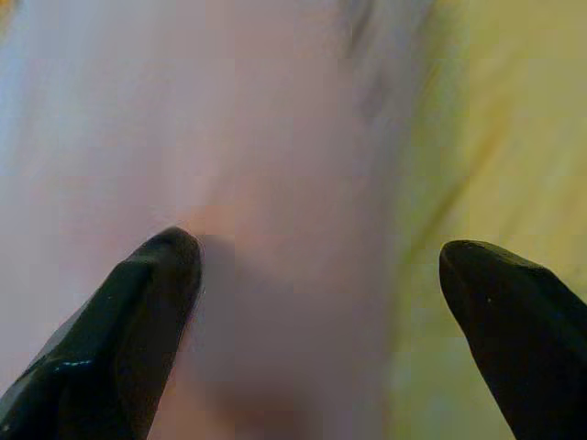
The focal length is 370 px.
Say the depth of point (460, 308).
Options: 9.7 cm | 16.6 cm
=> 9.7 cm
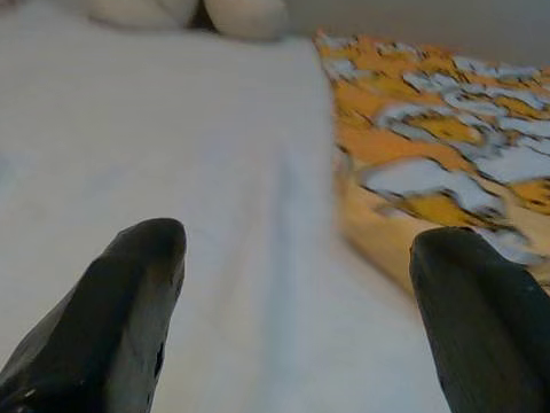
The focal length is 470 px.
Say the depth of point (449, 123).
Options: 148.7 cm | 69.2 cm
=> 69.2 cm
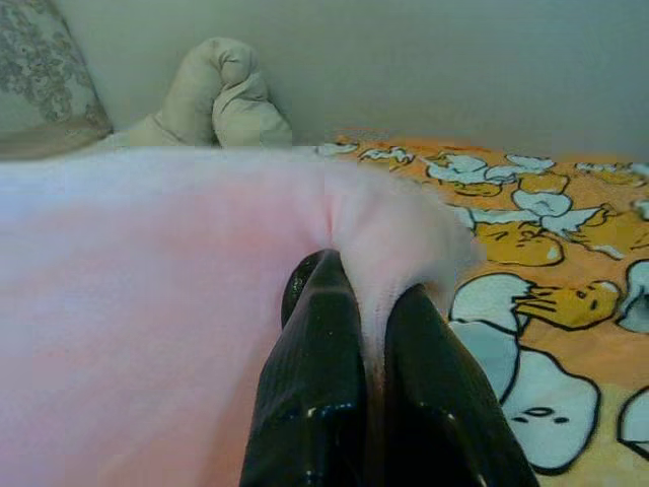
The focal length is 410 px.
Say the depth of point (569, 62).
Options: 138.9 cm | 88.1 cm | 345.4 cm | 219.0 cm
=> 88.1 cm
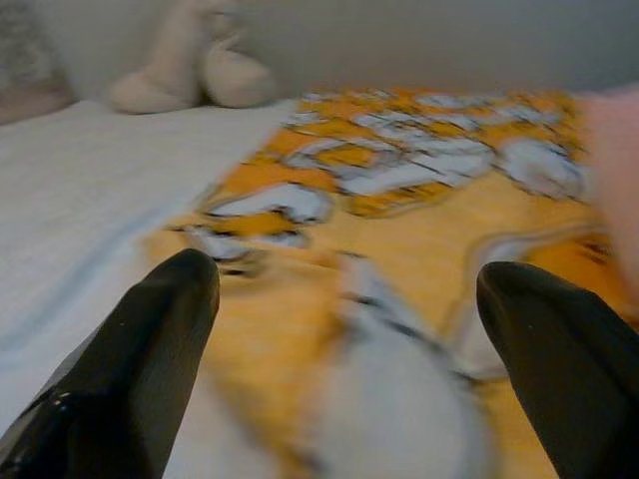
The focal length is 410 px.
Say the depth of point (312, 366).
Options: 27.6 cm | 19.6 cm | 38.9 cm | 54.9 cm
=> 19.6 cm
